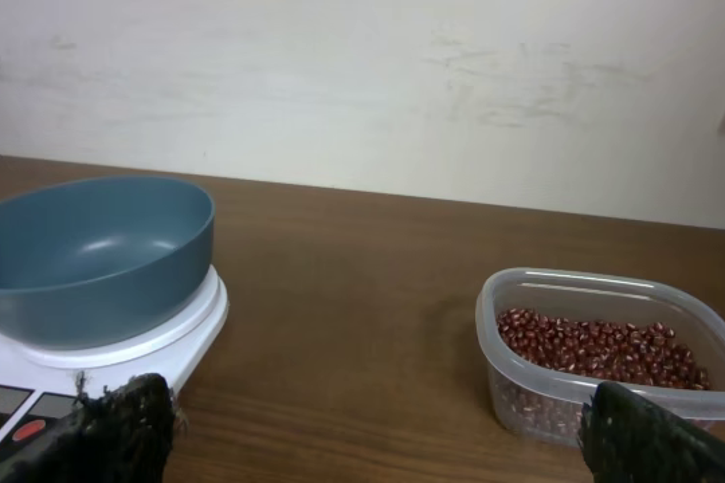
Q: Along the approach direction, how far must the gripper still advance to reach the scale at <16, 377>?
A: Around 5.7 inches forward.
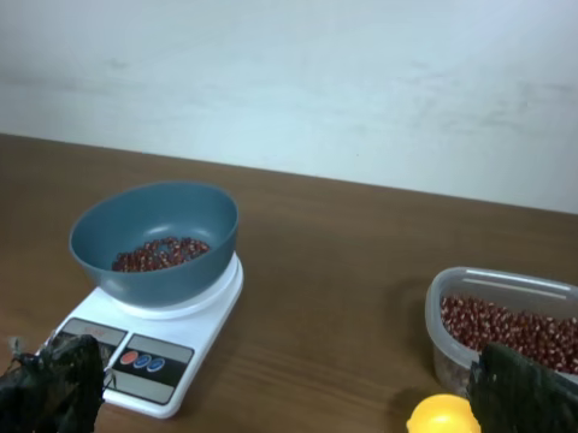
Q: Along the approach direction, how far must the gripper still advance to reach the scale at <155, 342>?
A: Around 8.5 inches forward.
